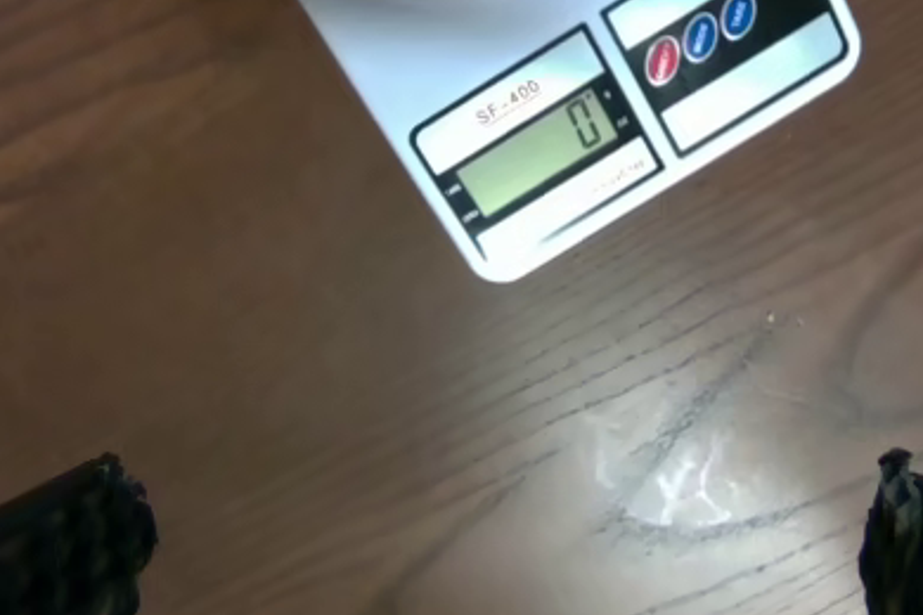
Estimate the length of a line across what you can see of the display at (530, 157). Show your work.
Physical size ≈ 5.2 cm
Edges: (468, 195), (604, 113)
Size in pixels = sqrt((604 - 468)^2 + (195 - 113)^2) = 159 px
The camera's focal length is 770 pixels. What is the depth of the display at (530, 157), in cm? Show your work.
Depth = focal length * physical size / size in pixels = 770 * 5.2 / 159 = 25.2 cm
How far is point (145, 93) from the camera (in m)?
0.264
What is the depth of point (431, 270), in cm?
27.6
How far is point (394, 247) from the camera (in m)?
0.275
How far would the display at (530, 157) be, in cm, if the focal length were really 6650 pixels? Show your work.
Depth = focal length * physical size / size in pixels = 6650 * 5.2 / 159 = 217.5 cm
